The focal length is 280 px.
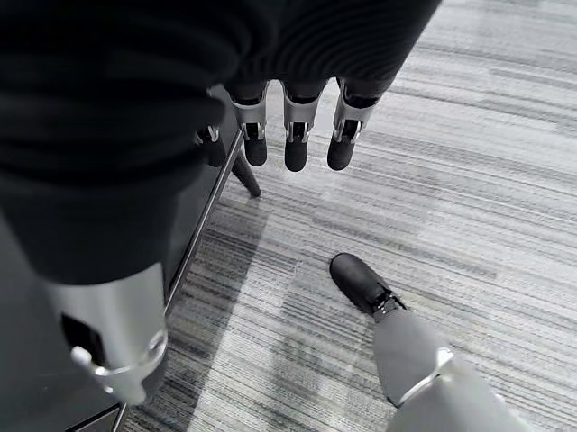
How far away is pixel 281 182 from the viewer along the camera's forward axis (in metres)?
0.616

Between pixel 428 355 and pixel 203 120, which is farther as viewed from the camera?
pixel 428 355

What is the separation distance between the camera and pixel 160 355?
0.084m

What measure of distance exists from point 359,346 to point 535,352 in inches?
11.31

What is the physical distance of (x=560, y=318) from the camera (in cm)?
47.7

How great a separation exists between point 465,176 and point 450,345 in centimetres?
31.9

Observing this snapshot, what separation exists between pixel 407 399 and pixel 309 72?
24.6 centimetres

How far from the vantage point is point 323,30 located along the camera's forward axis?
0.199 feet

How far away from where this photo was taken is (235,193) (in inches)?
24.77

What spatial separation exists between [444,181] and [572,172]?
23.3cm

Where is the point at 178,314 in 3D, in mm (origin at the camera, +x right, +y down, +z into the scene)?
(-197, 172, 579)

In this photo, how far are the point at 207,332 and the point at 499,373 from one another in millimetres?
513

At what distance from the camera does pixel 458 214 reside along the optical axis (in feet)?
1.780

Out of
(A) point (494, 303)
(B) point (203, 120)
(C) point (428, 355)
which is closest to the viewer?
(B) point (203, 120)

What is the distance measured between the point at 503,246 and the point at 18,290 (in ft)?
2.192

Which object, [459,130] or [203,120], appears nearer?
[203,120]

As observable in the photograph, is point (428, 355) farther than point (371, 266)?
No

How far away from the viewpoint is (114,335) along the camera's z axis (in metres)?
0.070

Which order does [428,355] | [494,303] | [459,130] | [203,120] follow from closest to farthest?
[203,120], [428,355], [494,303], [459,130]

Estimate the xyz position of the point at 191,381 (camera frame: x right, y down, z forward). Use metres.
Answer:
(-0.159, 0.287, 0.540)

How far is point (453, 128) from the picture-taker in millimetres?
585

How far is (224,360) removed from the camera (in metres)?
0.540

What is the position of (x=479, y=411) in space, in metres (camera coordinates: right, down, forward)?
(0.129, 0.116, 0.180)
